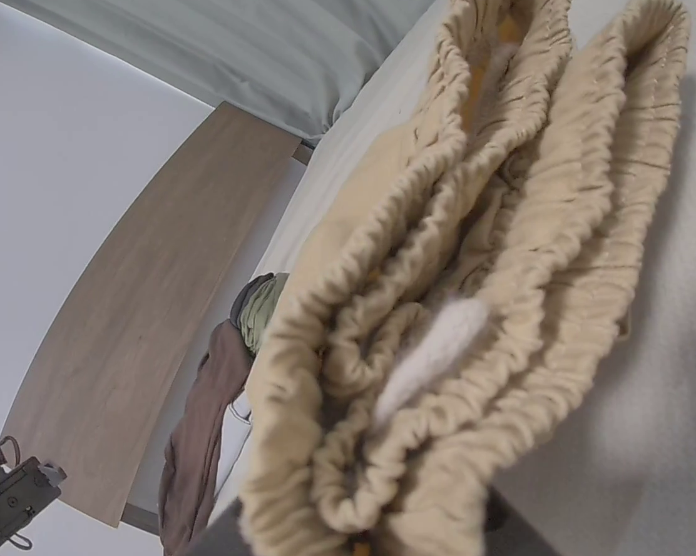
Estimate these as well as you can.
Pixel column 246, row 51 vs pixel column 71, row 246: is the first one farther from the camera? yes
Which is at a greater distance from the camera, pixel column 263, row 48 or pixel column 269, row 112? Pixel column 269, row 112, I'd say.
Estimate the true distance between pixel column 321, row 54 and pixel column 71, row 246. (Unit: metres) ~1.056 m
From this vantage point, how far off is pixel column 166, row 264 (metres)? I'd estimate 0.938 m.
